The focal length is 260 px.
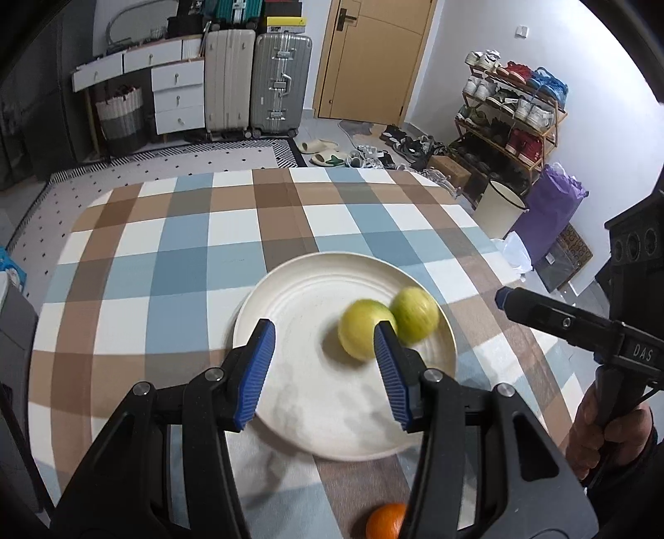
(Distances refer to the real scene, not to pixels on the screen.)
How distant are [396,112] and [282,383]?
2.639m

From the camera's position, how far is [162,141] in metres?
1.381

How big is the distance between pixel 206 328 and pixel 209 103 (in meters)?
1.614

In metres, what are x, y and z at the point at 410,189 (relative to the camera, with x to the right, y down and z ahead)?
(0.162, -0.134, 0.457)

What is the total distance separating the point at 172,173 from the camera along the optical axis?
3.736 ft

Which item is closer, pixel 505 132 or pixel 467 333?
pixel 467 333

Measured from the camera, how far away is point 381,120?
7.274ft

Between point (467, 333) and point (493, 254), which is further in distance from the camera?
point (493, 254)

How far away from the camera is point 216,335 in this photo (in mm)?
209

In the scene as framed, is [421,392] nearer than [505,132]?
Yes

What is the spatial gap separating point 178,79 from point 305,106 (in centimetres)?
115.8

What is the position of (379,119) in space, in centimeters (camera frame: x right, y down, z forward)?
(53.1, -137.6, 219.8)

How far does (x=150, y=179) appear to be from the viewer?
1079 mm

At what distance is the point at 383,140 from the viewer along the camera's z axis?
1860 millimetres

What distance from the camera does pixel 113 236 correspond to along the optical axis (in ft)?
0.844

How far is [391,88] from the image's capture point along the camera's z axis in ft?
6.425

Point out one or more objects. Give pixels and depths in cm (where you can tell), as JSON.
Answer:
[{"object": "small orange mandarin", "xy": [384, 520]}, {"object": "round cream ribbed plate", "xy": [291, 290], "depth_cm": 24.3}]

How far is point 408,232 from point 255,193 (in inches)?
9.21
